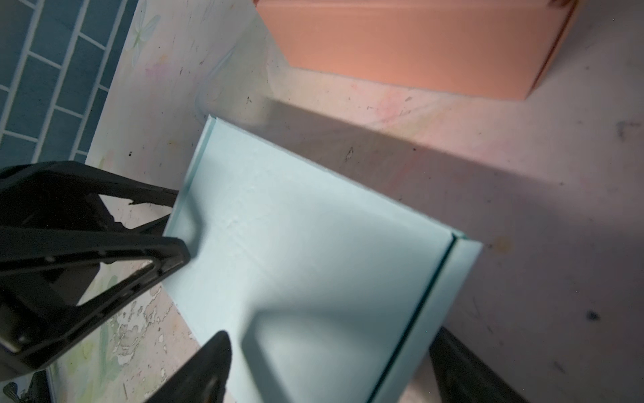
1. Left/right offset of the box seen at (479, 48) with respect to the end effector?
5.8 centimeters right
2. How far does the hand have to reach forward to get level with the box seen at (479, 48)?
roughly 3.9 centimeters
